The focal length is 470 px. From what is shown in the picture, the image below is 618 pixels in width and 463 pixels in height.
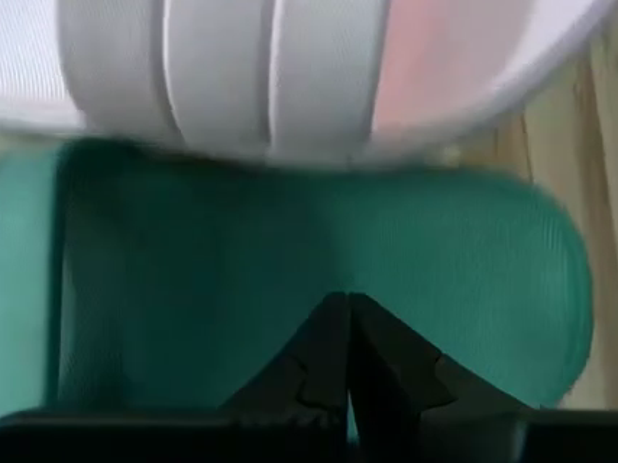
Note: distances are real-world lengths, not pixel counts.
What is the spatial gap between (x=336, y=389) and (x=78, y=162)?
91 mm

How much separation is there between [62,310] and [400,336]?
8.0cm

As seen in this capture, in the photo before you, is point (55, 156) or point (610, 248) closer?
point (55, 156)

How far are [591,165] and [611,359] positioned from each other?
12.1 centimetres

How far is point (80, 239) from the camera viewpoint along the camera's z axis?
0.378ft

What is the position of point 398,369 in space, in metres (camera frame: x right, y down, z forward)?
(0.013, 0.020, 0.068)

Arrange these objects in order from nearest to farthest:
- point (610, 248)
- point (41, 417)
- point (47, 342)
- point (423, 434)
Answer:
point (41, 417), point (423, 434), point (47, 342), point (610, 248)

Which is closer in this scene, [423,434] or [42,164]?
[423,434]

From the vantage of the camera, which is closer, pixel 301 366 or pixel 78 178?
pixel 301 366

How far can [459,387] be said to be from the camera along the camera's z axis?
0.207 ft

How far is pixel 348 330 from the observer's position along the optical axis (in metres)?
0.08

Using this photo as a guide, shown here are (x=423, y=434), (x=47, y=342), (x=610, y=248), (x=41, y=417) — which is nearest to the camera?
(x=41, y=417)

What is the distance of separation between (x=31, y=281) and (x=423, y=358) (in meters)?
0.09

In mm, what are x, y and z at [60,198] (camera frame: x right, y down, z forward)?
(-59, -8, 111)

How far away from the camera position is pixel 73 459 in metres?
0.03

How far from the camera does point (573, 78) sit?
0.950ft

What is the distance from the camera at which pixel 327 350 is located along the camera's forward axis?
2.90 inches

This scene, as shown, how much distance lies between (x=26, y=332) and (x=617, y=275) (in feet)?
1.02

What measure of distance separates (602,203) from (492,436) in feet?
0.98

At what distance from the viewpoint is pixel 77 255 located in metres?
0.11

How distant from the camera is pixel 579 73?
0.949ft

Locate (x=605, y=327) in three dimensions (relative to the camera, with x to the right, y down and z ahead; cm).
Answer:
(18.3, 6.0, 28.6)

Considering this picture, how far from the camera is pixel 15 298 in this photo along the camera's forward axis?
109 millimetres
